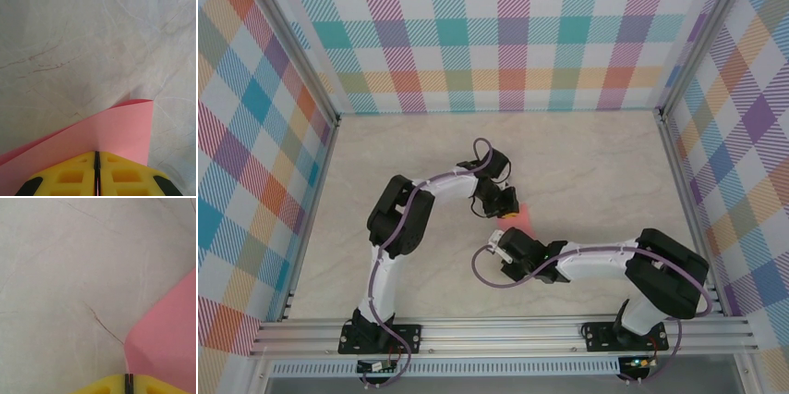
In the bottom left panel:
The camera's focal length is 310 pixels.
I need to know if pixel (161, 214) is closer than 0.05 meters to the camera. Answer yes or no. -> No.
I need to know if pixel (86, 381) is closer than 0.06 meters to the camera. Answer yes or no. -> No.
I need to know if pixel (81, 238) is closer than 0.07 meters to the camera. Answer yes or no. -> No.
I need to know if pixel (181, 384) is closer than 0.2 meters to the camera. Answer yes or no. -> Yes.
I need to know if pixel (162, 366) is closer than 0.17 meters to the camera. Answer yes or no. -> Yes.
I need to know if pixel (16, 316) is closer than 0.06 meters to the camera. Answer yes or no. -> No.
